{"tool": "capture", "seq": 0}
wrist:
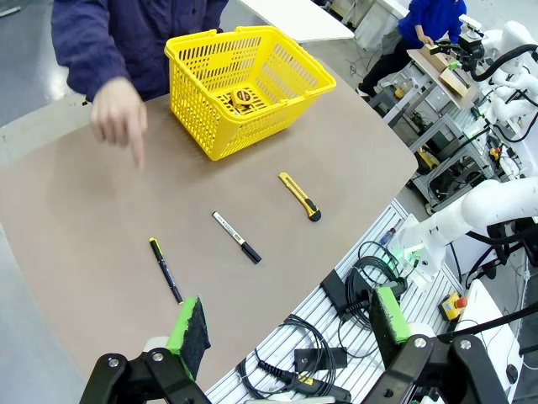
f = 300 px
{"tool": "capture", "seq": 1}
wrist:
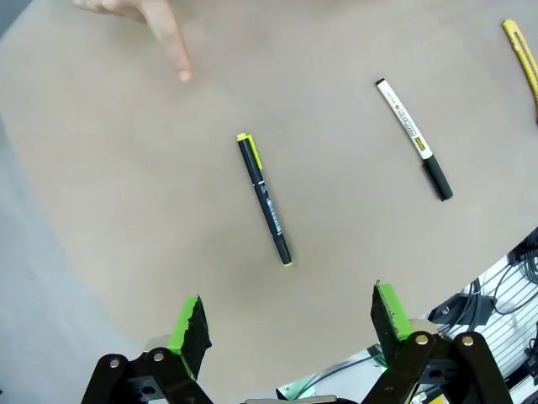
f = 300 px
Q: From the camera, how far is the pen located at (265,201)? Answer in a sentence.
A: The camera is 11 inches from the pen located at (265,201).
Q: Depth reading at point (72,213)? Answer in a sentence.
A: That's 12 inches.
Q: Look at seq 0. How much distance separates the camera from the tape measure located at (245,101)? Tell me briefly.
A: Approximately 31 inches.
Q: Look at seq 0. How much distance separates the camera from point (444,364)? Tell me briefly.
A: Looks like 3 inches.
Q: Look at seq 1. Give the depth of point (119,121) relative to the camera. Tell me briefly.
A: Roughly 11 inches from the viewpoint.
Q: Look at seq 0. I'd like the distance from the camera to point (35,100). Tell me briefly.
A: Approximately 59 inches.
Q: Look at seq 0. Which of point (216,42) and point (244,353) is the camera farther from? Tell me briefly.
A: Point (216,42), I'd say.
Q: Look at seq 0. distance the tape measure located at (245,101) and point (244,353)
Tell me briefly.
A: Approximately 24 inches.
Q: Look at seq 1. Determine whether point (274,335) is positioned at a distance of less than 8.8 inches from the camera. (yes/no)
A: No.
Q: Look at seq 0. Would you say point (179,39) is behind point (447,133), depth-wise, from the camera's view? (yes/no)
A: No.
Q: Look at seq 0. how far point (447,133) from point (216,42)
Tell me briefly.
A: Close to 107 inches.
